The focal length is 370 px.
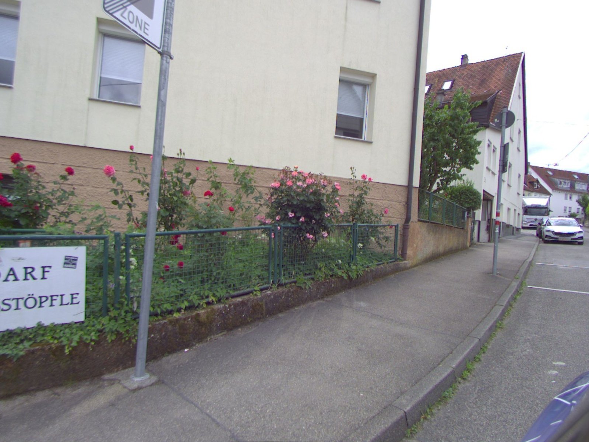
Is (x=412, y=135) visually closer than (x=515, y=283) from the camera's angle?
No

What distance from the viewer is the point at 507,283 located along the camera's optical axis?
748 cm

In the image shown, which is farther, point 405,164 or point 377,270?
point 405,164

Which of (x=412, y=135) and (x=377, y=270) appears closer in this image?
(x=377, y=270)

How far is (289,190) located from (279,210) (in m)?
0.34

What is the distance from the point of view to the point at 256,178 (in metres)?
7.38

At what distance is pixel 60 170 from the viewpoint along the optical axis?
6340 millimetres

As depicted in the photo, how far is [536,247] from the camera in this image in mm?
16916

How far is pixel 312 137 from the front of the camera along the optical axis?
7.72m

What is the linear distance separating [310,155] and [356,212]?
1557 millimetres

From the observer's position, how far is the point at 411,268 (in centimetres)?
809

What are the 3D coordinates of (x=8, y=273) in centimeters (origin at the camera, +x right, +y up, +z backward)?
(-215, -38, -262)

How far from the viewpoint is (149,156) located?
6.78 m

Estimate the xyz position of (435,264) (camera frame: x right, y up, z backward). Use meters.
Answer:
(3.33, -1.00, -8.90)

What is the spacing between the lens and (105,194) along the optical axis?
656cm

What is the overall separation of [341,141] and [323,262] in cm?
334

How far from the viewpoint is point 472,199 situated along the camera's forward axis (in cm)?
1718

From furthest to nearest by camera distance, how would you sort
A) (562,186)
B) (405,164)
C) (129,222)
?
1. (562,186)
2. (405,164)
3. (129,222)

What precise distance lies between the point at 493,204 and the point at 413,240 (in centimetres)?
1576

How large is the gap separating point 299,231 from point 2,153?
212 inches

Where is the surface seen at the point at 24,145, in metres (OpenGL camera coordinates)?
(-4.75, 1.28, -6.16)

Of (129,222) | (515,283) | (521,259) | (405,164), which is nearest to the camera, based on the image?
(129,222)

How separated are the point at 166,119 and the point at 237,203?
335 cm
